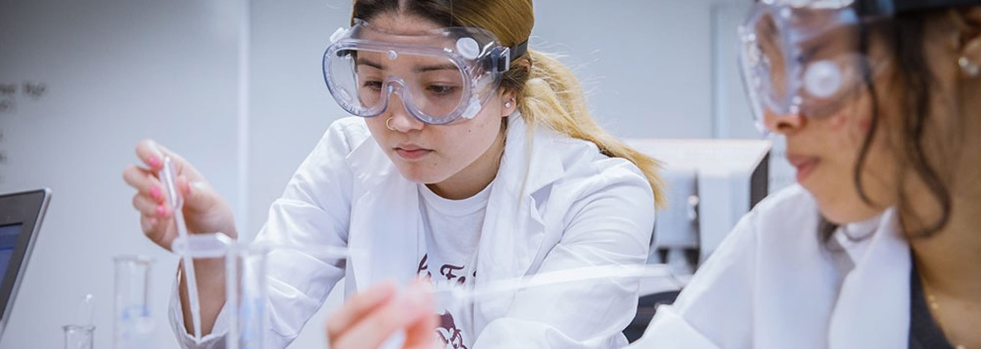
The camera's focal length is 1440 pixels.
The plastic dropper @ (181, 234) lies at roughly 45.0 inches from the camera.
How much farther the surface at (620, 180) is than the surface at (911, 31) from the camera: 18.1 inches.
The surface at (942, 152) is at a depth of 41.0 inches.
